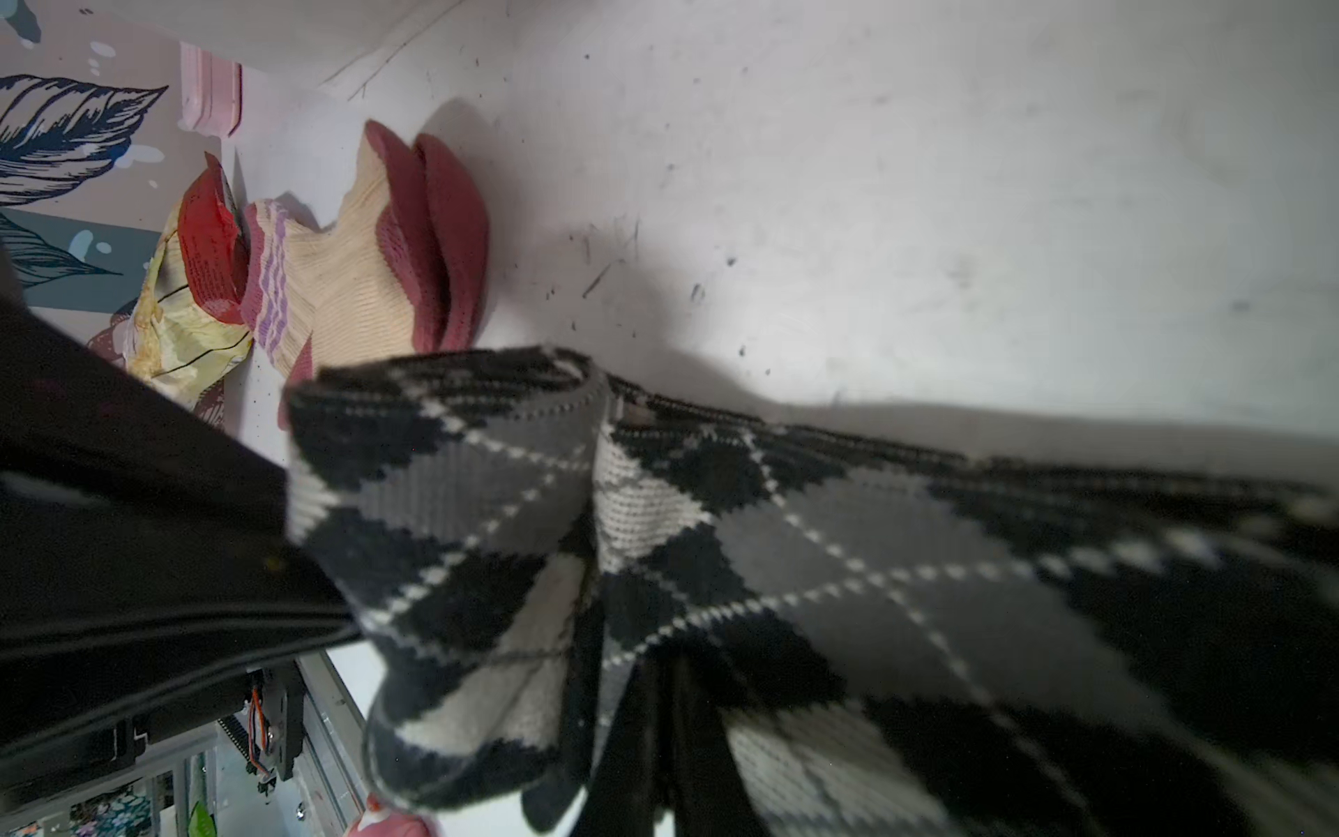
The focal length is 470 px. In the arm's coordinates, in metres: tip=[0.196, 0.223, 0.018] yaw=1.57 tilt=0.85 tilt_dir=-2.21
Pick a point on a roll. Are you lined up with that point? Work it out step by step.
Roll: at (448, 522)
Spot straight below the gripper: (681, 667)
Gap right in the picture ≈ -0.005 m
Gap up in the picture ≈ 0.035 m
Picture right, in the arm's axes = (cos(yaw), sin(yaw)) = (cos(1.57), sin(1.57)) = (0.001, 1.000)
Picture up, in the arm's axes = (-sin(yaw), cos(yaw)) = (-1.000, 0.001)
Move = gap right × picture right + gap up × picture up = -0.005 × (0.001, 1.000) + 0.035 × (-1.000, 0.001) = (-0.035, -0.005) m
New position = tip + move = (0.196, 0.223) + (-0.035, -0.005) = (0.161, 0.218) m
Distance to move = √((-0.035)² + (-0.005)²) = 0.035 m
Lined up (within 0.02 m)? 0.035 ≥ 0.02, so no
